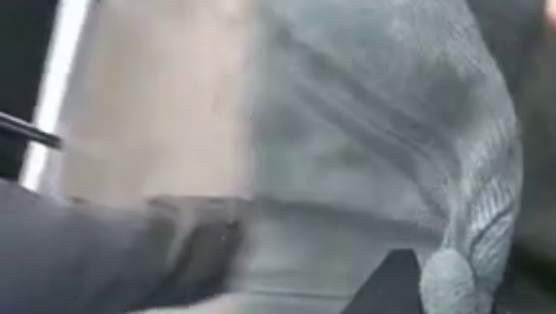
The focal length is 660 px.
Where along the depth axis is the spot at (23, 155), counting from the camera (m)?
2.43
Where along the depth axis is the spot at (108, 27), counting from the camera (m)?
2.48
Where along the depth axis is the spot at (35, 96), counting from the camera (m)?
2.49
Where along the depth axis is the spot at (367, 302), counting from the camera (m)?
0.08
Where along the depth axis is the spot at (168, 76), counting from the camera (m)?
2.15
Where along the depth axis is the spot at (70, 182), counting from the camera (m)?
2.34
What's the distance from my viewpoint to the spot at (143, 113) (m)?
2.17
